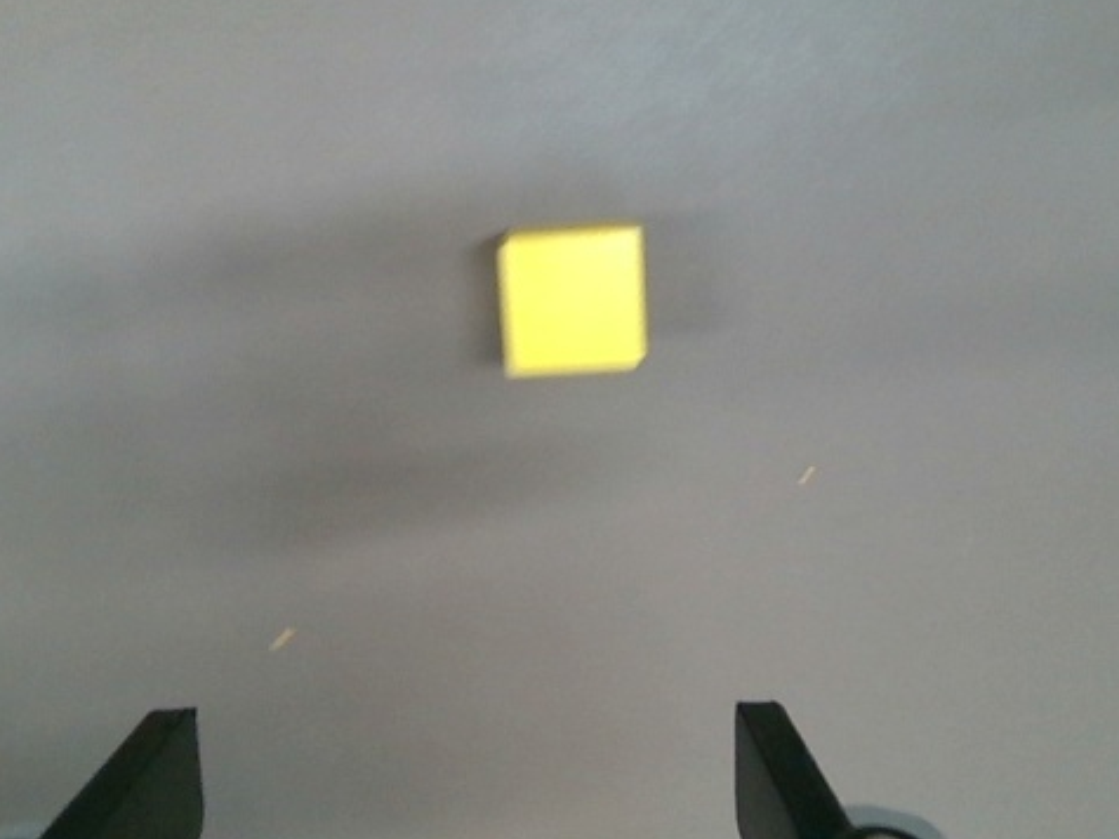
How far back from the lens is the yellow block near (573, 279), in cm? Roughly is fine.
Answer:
Approximately 33 cm.
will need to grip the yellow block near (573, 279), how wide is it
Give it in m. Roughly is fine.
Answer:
Approximately 0.05 m.
